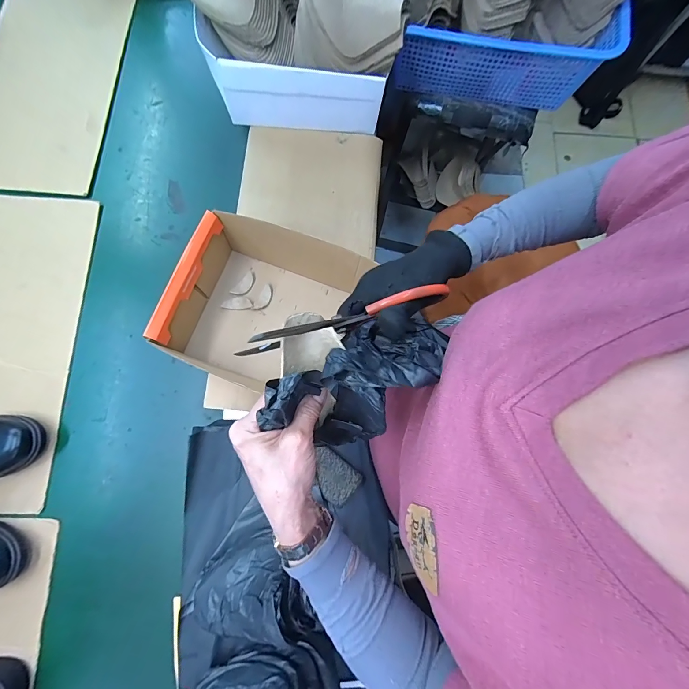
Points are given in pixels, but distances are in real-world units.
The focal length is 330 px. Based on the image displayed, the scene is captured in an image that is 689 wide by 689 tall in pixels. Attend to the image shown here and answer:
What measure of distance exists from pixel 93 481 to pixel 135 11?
0.90 m

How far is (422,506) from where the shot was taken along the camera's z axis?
0.693 feet

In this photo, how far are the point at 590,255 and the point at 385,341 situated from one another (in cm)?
16.8

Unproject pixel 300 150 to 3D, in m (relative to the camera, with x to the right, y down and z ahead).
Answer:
(-0.078, -0.342, 0.591)

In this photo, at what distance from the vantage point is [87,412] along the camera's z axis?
0.54 m

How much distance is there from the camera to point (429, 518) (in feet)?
0.67

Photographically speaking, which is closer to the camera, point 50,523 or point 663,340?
point 663,340

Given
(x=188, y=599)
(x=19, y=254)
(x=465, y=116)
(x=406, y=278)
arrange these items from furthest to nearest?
1. (x=465, y=116)
2. (x=19, y=254)
3. (x=188, y=599)
4. (x=406, y=278)

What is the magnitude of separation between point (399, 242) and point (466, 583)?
53.07 inches

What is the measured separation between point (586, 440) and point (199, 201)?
0.67 metres

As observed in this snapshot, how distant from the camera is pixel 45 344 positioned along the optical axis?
54.8 cm

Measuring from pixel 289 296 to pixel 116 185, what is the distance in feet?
1.28

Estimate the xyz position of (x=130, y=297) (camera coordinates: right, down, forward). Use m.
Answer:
(-0.365, -0.080, 0.568)

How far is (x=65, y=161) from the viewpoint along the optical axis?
60.1 cm

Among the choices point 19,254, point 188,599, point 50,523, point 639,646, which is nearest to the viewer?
point 639,646

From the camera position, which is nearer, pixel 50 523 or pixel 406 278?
pixel 406 278

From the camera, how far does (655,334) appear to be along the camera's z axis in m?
0.16

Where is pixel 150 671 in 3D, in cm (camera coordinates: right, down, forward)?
(-26.5, 44.7, 45.2)

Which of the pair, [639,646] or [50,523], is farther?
[50,523]

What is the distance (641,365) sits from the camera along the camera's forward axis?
0.17 meters

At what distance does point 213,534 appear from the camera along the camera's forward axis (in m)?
0.41

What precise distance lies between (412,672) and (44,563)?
0.55 metres

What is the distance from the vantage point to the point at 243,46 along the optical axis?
55.6 centimetres
